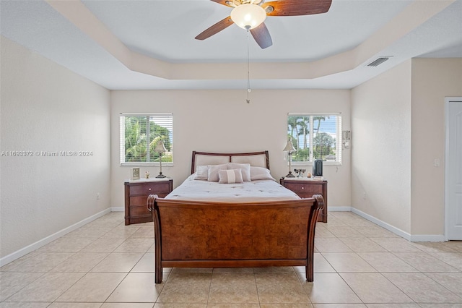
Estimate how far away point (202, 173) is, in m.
4.45
